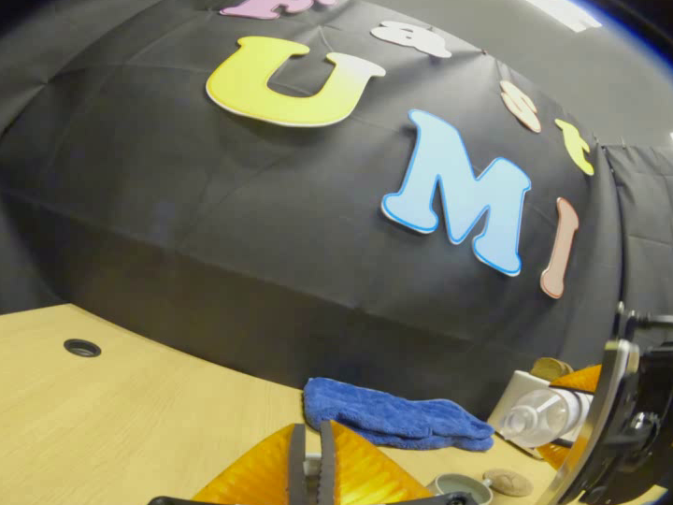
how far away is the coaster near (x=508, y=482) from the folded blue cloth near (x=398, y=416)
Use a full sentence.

Between the folded blue cloth near (x=398, y=416) and the coaster near (x=508, y=482), the distance is 0.23 m.

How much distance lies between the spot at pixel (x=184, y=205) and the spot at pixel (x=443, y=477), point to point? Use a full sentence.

The straight-line distance between the spot at pixel (x=184, y=205) and the spot at pixel (x=443, y=477) is 0.55 m.

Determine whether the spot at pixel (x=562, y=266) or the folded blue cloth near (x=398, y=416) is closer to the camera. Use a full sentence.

Of the spot at pixel (x=562, y=266) and the folded blue cloth near (x=398, y=416), the shallower in depth is the folded blue cloth near (x=398, y=416).

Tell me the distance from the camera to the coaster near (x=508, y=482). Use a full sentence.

From the look of it, the coaster near (x=508, y=482) is 0.24 m from the camera.

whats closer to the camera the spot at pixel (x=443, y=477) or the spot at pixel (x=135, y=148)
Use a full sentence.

Comparing how far the spot at pixel (x=443, y=477) and the spot at pixel (x=135, y=148) are from the camera, the nearer is the spot at pixel (x=443, y=477).

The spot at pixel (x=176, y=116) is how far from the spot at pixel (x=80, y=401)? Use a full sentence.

In the real scene, the spot at pixel (x=80, y=401) and the spot at pixel (x=176, y=116) are separated by 0.55 m, point to point.

